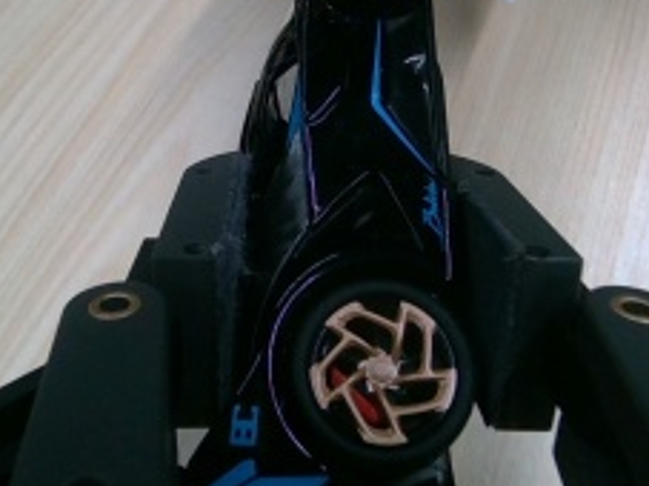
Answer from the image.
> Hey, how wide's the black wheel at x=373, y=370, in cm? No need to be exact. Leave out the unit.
2
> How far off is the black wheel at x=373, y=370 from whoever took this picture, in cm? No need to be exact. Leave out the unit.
7
